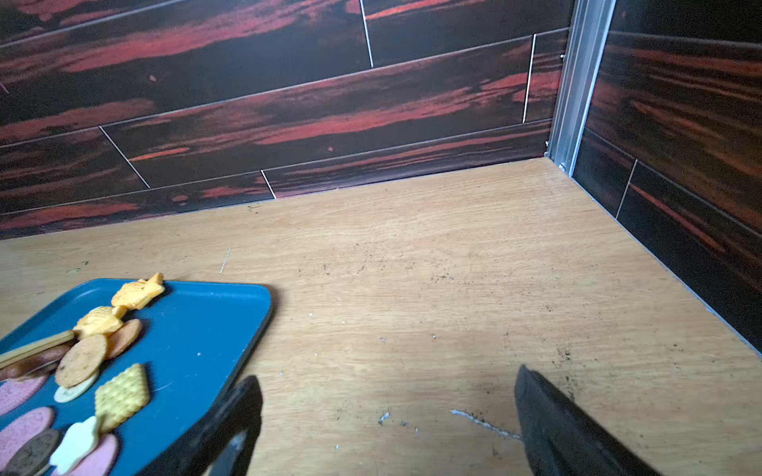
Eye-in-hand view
> Would the gripper still be short of the tray near (x=206, y=329) after advancing 60 millimetres in the direction it points? Reply YES or NO.
YES
> The gripper needs to line up with the tray near (x=206, y=329); what side-to-side move does that take?
182 millimetres to the left
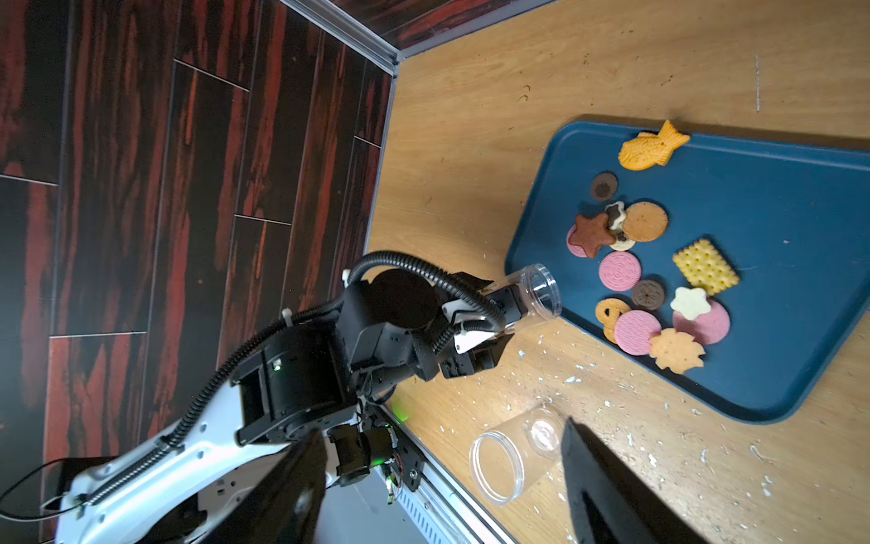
> Would the gripper still be short of the blue tray near (x=801, y=235) after advancing 400 millimetres in the direction it points? Reply YES or NO.
NO
> The gripper needs to line up with the blue tray near (x=801, y=235); what side-to-side move does that take?
299 millimetres to the right
